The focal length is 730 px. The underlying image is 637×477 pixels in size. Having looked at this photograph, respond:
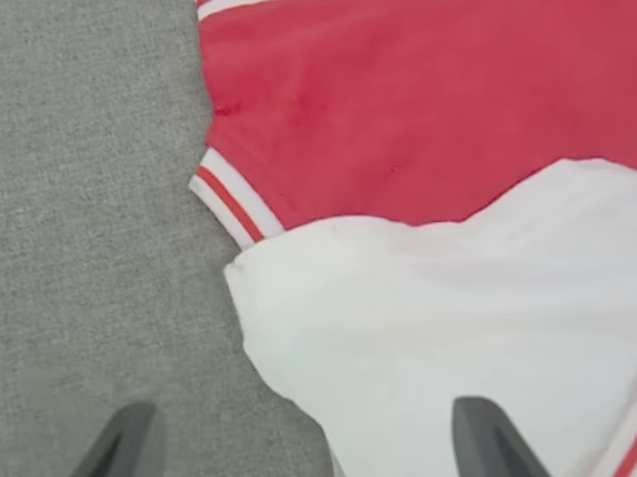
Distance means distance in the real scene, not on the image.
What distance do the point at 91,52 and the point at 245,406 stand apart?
0.154 m

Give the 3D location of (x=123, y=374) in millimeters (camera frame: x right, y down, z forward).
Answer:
(-60, 42, 222)

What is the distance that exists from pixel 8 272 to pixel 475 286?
15.2cm

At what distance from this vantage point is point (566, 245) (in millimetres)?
232

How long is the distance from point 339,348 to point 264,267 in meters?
0.035

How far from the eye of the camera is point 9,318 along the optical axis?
23.4cm

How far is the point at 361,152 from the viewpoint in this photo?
25.5cm

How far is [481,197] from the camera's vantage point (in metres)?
0.245

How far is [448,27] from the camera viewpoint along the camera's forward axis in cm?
27.8

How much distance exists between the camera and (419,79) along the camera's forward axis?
26.9 cm

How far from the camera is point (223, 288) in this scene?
23.6 centimetres

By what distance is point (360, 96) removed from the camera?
26.7 cm

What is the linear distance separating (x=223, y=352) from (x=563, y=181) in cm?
12.4

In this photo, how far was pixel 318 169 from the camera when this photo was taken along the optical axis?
25.3cm

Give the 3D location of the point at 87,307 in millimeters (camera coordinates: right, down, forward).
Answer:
(-74, 23, 234)

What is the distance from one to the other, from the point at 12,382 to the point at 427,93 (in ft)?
0.557

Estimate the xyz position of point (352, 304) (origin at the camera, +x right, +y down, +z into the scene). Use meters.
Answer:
(0.010, 0.021, 0.226)
